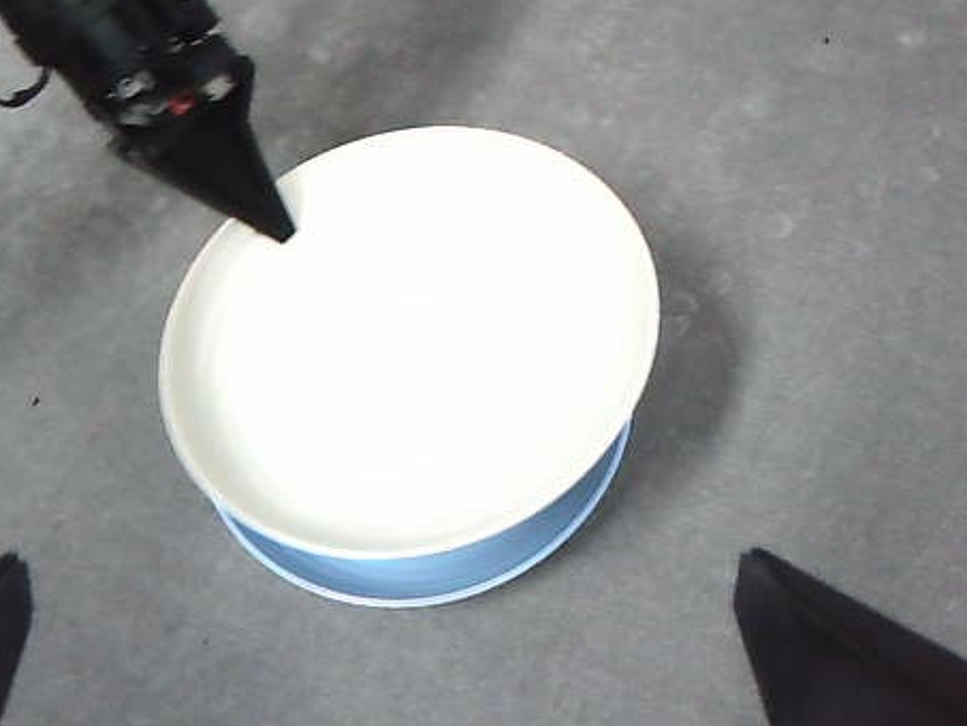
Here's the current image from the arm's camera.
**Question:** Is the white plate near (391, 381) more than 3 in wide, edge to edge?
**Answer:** yes

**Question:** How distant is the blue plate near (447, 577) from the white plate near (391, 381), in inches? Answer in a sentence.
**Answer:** In the real scene, the white plate near (391, 381) and the blue plate near (447, 577) are separated by 3.3 in, point to point.

